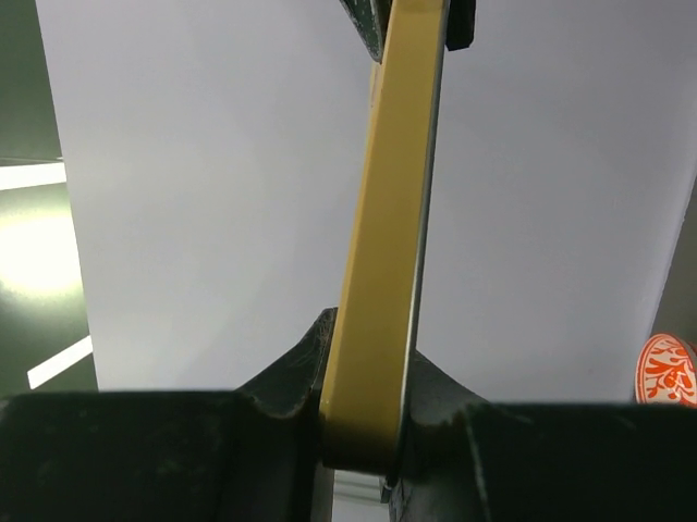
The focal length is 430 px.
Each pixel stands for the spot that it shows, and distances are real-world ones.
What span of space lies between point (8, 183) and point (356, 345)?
890mm

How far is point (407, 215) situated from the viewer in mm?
72

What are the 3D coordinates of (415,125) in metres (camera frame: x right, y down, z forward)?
(0.011, -0.025, 0.078)

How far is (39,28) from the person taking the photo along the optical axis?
639 mm

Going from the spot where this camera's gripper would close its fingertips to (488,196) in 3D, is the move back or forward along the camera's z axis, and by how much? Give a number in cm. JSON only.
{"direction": "forward", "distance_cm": 44.7}

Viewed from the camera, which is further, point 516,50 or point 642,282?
point 642,282

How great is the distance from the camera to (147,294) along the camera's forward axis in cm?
73.1

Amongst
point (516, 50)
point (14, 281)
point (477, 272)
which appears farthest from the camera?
point (14, 281)

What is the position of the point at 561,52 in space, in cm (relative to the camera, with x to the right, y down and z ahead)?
(26.0, -26.2, 52.7)

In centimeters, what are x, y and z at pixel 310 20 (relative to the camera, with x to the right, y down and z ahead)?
(-5.7, -31.7, 55.3)

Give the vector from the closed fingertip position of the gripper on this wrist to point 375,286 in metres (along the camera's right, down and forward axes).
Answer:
(0.002, -0.015, -0.081)

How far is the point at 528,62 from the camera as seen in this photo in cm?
53.7

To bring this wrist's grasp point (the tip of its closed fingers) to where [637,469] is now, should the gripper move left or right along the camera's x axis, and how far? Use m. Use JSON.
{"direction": "right", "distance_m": 0.019}

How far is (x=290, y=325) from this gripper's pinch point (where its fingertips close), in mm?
568

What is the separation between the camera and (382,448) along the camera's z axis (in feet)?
0.20

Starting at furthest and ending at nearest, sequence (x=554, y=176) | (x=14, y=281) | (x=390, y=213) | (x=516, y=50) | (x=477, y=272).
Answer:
(x=14, y=281)
(x=477, y=272)
(x=554, y=176)
(x=516, y=50)
(x=390, y=213)

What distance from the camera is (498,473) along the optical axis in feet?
0.10

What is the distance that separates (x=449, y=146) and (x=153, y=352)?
2.038 ft

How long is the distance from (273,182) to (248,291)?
18.7 centimetres

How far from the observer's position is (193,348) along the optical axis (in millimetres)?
749

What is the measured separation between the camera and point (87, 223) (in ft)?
2.32

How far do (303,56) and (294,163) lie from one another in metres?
0.14

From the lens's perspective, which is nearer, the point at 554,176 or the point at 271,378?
the point at 271,378

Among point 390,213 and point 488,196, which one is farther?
point 488,196

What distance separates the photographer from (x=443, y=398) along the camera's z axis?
0.246ft

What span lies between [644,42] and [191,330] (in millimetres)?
776

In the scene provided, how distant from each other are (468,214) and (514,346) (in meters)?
0.22
